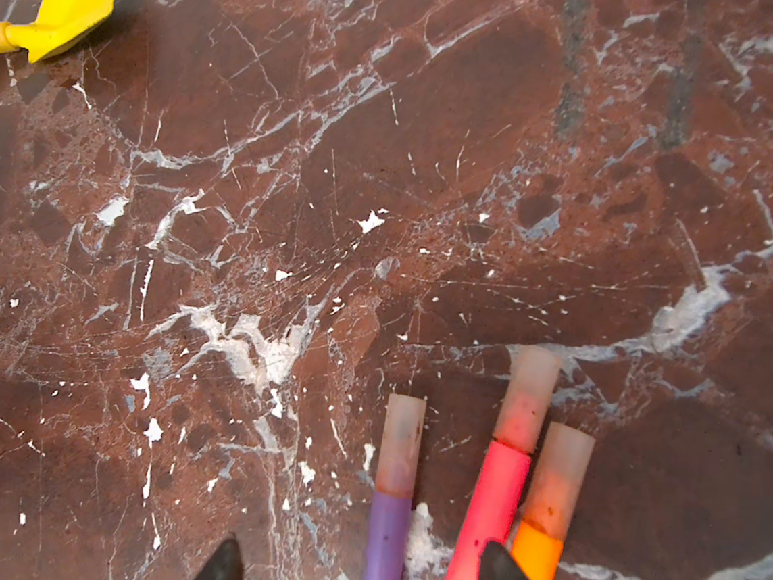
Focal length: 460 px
A person faces the camera. To push the translucent pinkish pen cap at (567,447) toward the yellow toy shovel at (76,8), which way should they slide it, their left or right? right
From the camera's view, which side of the yellow toy shovel at (76,8) should I push, right or left, to slide it toward the translucent pinkish pen cap at (567,447)? left
Towing the yellow toy shovel at (76,8) and the translucent pinkish pen cap at (567,447) away from the lens together, is the yellow toy shovel at (76,8) the trailing one? no
